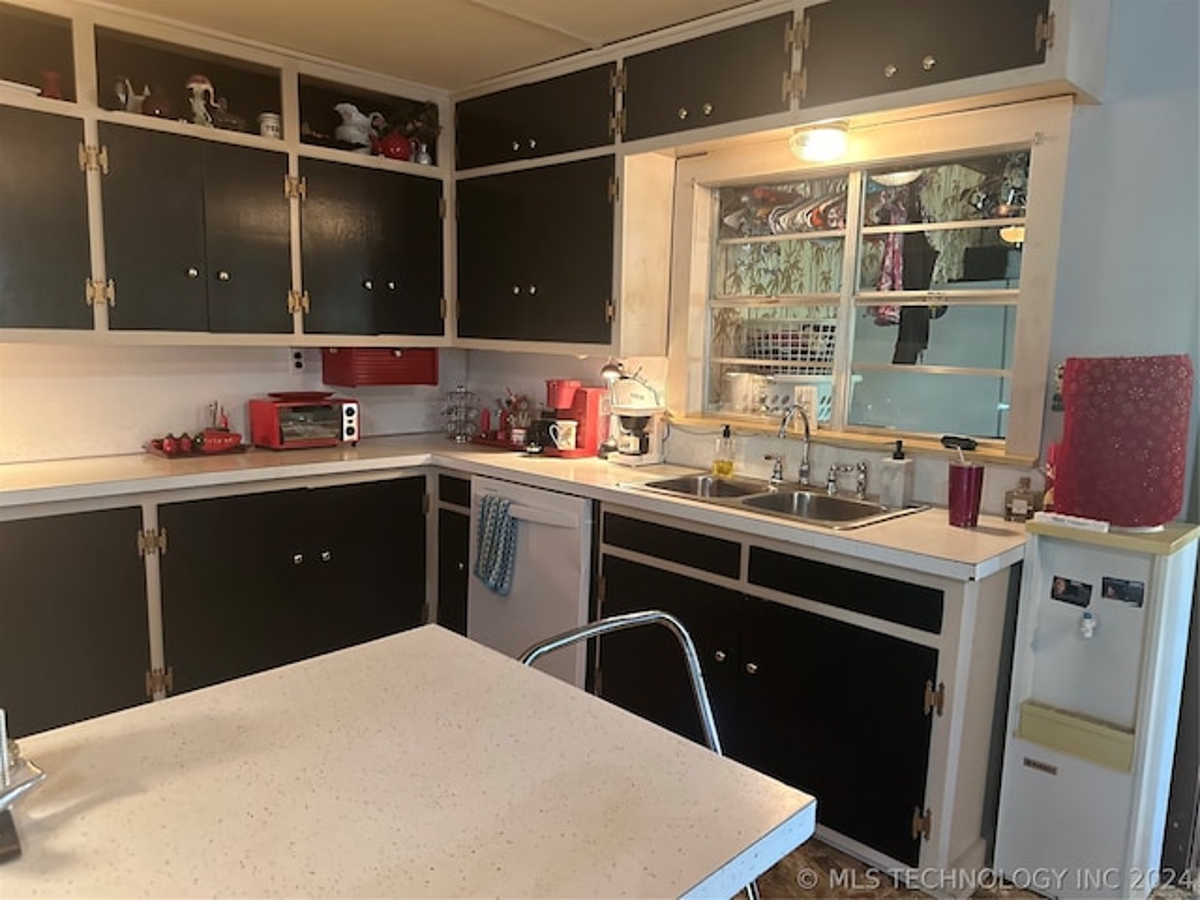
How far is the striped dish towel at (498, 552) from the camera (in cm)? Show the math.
Edges: (499, 496), (493, 593)
Actual span ≈ 35.8 cm
Span in the image = √((499 − 493)² + (593 − 496)²) = 97 px
Focal length ≈ 860 px
Depth = focal length × actual span / span in the image = 860 × 35.8 / 97 = 317.4 cm
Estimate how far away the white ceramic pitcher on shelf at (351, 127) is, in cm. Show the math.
Edges: (353, 104), (353, 149)
Actual span ≈ 18.4 cm
Span in the image = 149 − 104 = 45 px
Depth = focal length × actual span / span in the image = 860 × 18.4 / 45 = 351.6 cm
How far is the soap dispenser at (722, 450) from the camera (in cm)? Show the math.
Edges: (725, 424), (722, 476)
Actual span ≈ 19.2 cm
Span in the image = √((725 − 722)² + (476 − 424)²) = 52 px
Depth = focal length × actual span / span in the image = 860 × 19.2 / 52 = 317.5 cm
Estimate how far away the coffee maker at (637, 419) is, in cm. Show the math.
Edges: (635, 374), (637, 464)
Actual span ≈ 34.9 cm
Span in the image = √((637 − 635)² + (464 − 374)²) = 90 px
Depth = focal length × actual span / span in the image = 860 × 34.9 / 90 = 333.5 cm
